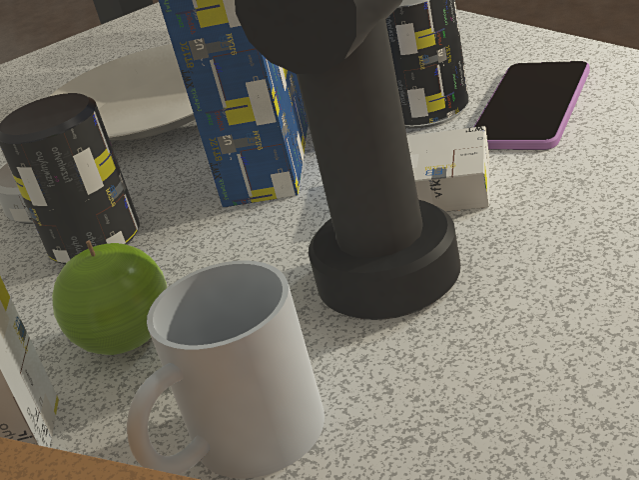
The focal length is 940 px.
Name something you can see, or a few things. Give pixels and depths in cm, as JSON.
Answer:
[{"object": "phone", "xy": [532, 105], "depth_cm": 74.8}, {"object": "mug", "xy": [232, 382], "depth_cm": 44.6}, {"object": "can", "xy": [68, 174], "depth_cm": 66.2}]

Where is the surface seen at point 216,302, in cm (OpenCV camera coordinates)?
(-5.5, 3.4, 50.4)

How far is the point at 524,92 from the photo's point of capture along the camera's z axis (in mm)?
771

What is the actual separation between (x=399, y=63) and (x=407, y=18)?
38mm

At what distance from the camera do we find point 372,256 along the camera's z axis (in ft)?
1.84

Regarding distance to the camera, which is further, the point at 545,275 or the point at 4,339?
the point at 545,275

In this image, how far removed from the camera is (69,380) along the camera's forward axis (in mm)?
583

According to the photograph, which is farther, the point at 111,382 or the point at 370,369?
the point at 111,382

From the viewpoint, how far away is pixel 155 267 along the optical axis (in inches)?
22.98

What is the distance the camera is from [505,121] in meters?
0.73

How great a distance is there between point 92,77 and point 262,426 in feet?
2.08

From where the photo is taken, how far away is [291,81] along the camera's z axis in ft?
2.53

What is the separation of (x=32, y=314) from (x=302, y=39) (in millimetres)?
303

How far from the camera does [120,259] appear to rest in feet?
1.87

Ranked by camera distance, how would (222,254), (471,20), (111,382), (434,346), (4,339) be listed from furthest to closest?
(471,20), (222,254), (111,382), (434,346), (4,339)

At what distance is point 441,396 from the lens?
0.50 metres

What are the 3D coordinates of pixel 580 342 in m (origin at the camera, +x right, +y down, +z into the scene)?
(0.143, 0.056, 0.512)

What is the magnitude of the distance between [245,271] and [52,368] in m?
0.18
